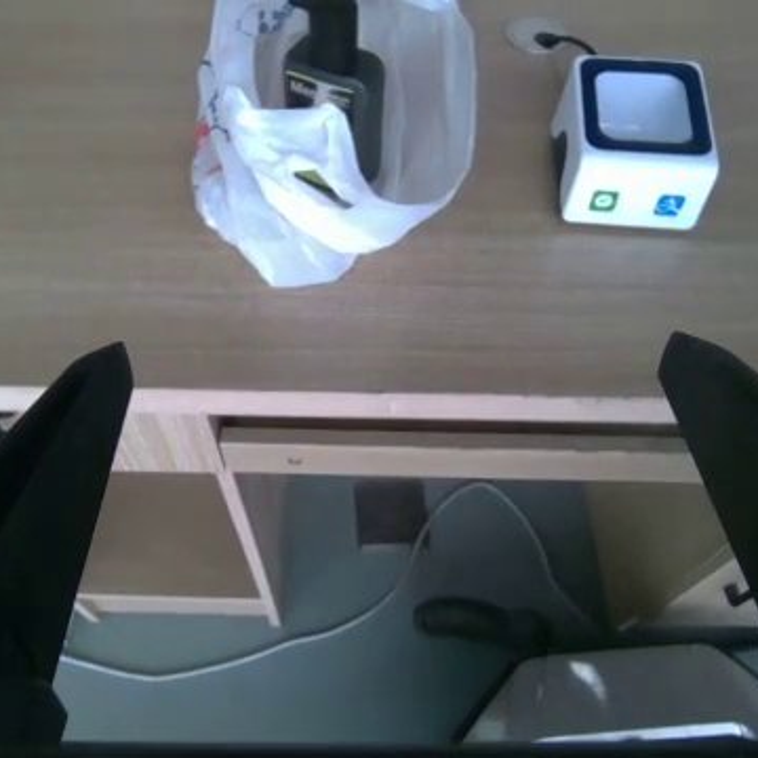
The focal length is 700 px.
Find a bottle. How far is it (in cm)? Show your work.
Position in the image: (335, 72)
Opposite edges: (285, 90), (384, 90)
Span in the image = 384 − 285 = 99 px
True span ≈ 6.5 cm
Distance = focal length × true span / span in the image = 700 × 6.5 / 99 = 46.0 cm
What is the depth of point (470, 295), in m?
0.465
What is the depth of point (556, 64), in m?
0.610
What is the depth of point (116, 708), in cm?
96.7
